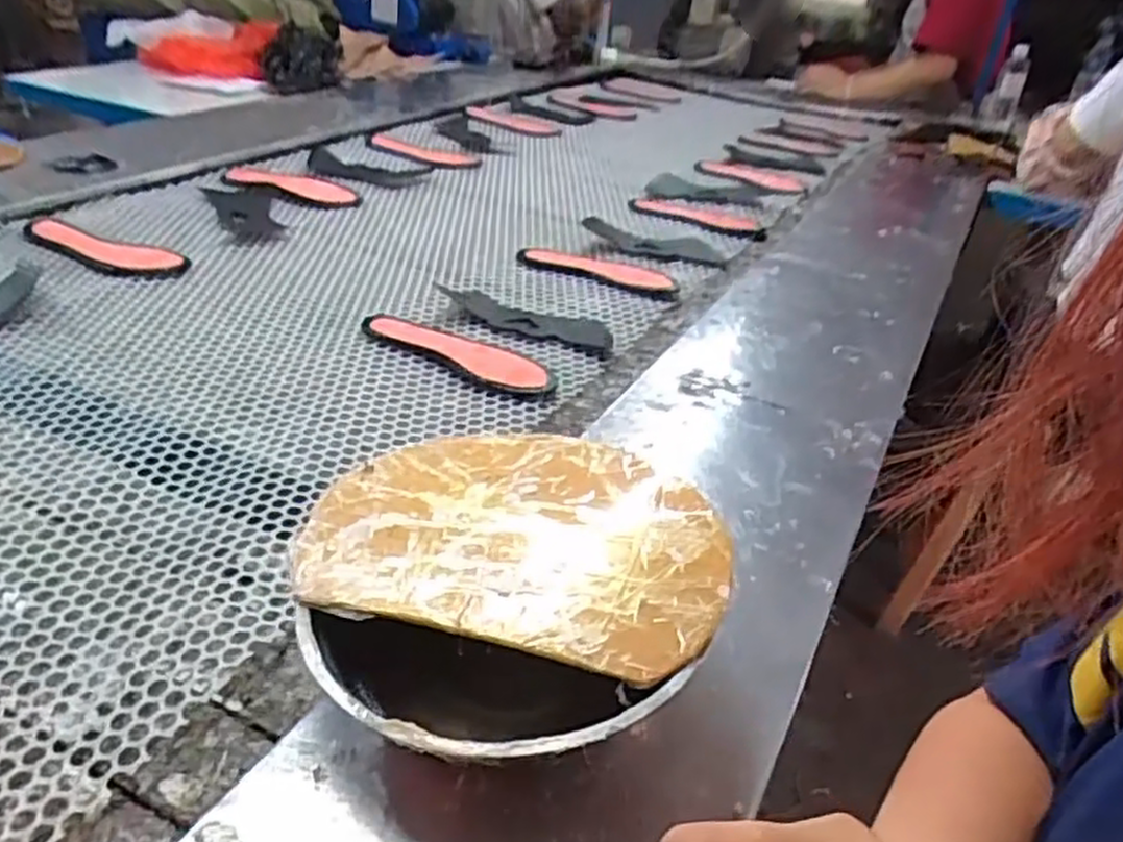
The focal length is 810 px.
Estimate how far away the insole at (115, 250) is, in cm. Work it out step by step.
Opposite edges: (24, 228), (182, 273)
Physical span ≈ 19.7 cm
Span in the image = √((182 - 24)² + (273 - 228)²) = 164 px
Distance from the camera = focal length · physical span / span in the image = 810 · 19.7 / 164 = 97.3 cm
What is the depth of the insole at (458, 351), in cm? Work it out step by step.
Opposite edges: (361, 324), (555, 387)
Physical span ≈ 21.1 cm
Span in the image = √((555 - 361)² + (387 - 324)²) = 204 px
Distance from the camera = focal length · physical span / span in the image = 810 · 21.1 / 204 = 83.8 cm
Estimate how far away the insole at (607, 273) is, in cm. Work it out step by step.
Opposite edges: (520, 250), (678, 290)
Physical span ≈ 21.2 cm
Span in the image = √((678 - 520)² + (290 - 250)²) = 163 px
Distance from the camera = focal length · physical span / span in the image = 810 · 21.2 / 163 = 105.3 cm
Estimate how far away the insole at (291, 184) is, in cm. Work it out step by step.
Opposite edges: (228, 170), (359, 202)
Physical span ≈ 20.6 cm
Span in the image = √((359 - 228)² + (202 - 170)²) = 135 px
Distance from the camera = focal length · physical span / span in the image = 810 · 20.6 / 135 = 123.6 cm
